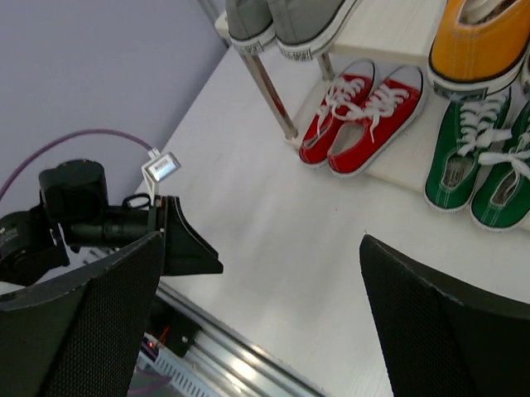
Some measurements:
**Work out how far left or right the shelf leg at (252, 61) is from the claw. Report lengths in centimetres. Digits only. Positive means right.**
-2.0

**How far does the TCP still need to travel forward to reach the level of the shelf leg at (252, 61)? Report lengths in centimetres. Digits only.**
40.5

